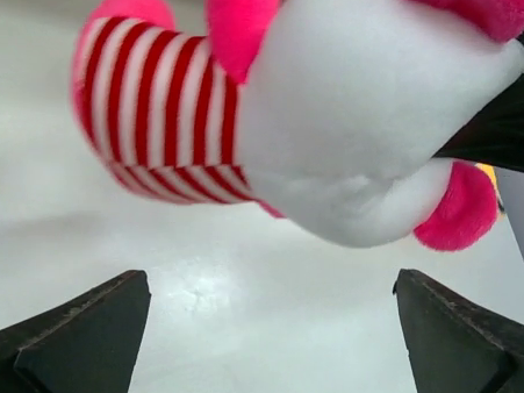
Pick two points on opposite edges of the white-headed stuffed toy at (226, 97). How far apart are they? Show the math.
Physical size ≈ 16.1 cm
Edge pixels: (73, 97), (494, 97)
Apparent size = 494 − 73 = 421 px
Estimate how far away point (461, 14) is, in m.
0.132
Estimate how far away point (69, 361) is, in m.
0.096
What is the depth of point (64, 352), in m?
0.093
